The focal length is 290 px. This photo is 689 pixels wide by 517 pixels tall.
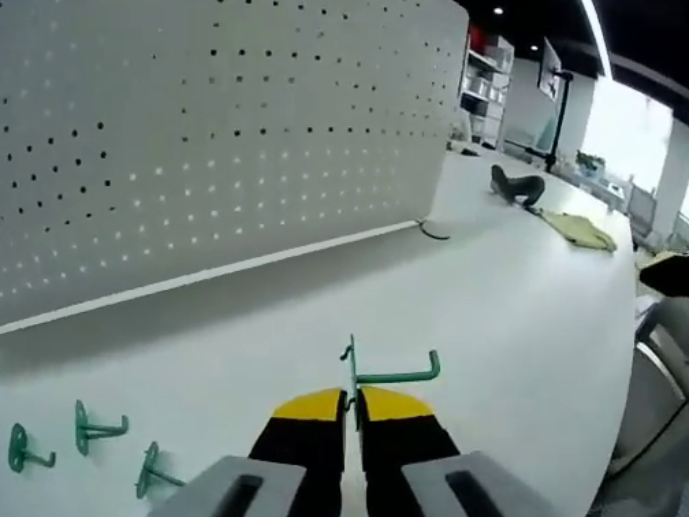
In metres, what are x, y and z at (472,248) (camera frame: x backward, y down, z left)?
(-0.431, -0.016, -0.204)

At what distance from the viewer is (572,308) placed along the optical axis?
0.32m

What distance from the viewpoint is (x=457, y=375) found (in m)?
0.23

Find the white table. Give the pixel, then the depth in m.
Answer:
(503,287), 0.347 m

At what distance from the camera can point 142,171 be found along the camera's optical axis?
0.20 m

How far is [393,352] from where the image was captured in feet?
0.81

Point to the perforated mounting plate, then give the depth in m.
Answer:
(189, 123), 0.205 m

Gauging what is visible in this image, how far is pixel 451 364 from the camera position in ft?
0.78

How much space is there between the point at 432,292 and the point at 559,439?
22.0 cm

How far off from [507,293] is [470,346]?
0.417 ft

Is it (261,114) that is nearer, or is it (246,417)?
(246,417)

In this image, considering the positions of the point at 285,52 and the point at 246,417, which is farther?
the point at 285,52

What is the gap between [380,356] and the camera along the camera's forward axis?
9.44 inches

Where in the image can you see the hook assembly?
(394, 376)

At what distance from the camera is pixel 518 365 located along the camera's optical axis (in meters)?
0.23

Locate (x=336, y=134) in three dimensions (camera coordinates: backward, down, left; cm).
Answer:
(-30.0, -13.7, 0.8)

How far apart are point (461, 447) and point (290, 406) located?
0.15 metres

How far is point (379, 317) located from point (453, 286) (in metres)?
0.12

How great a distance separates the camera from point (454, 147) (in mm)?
1326

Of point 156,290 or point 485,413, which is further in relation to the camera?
point 156,290
